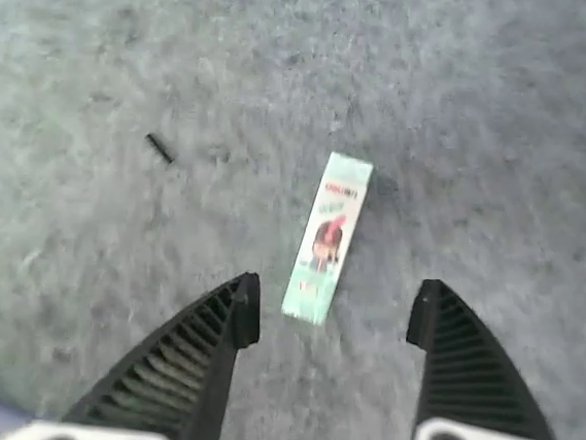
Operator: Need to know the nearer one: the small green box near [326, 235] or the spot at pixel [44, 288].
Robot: small green box near [326, 235]
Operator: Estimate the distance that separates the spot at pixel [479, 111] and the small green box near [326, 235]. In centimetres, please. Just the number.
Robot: 7.2
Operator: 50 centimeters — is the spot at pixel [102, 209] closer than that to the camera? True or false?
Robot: True.
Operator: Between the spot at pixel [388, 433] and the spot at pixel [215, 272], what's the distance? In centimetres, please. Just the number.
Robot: 9.5
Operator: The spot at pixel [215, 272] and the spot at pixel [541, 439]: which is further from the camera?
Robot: spot at pixel [215, 272]
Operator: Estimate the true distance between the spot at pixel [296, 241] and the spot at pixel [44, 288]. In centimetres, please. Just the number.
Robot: 11.5
